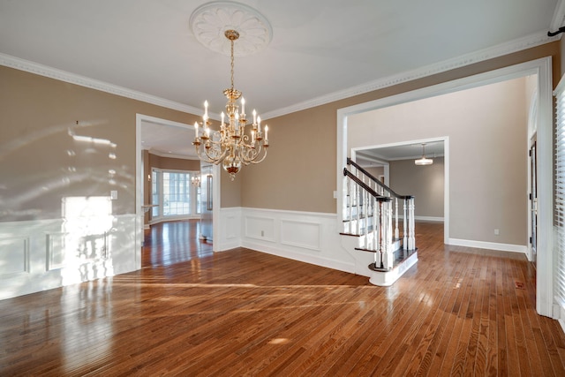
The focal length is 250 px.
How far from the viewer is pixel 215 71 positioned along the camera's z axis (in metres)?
3.36

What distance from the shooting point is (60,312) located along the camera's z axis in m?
2.69

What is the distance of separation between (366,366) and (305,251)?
9.07 ft

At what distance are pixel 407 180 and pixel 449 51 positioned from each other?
9112 millimetres

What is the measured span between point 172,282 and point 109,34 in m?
3.05

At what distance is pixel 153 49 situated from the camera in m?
2.86

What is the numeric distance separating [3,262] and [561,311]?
6005mm

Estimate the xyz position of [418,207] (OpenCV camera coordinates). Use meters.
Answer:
(5.87, 0.80, 10.93)

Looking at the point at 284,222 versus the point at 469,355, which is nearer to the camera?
the point at 469,355

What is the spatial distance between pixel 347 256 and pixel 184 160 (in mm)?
9458

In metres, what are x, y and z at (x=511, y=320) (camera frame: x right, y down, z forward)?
(2.24, 1.28, 2.47)

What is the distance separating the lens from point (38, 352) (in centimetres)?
201

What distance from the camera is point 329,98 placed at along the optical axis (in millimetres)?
4246

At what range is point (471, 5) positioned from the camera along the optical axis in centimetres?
220

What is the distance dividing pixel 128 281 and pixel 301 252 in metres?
2.76

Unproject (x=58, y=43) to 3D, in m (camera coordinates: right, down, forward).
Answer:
(-2.44, -1.58, 2.76)

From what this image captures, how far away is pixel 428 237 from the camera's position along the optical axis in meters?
6.95

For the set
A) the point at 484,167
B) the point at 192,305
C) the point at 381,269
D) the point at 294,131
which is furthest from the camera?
the point at 484,167

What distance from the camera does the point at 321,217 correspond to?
4.42 meters

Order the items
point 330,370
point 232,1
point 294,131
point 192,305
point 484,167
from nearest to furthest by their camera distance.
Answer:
point 330,370, point 232,1, point 192,305, point 294,131, point 484,167

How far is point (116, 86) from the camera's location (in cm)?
385

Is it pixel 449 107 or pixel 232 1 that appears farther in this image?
pixel 449 107

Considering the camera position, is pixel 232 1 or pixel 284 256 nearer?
pixel 232 1
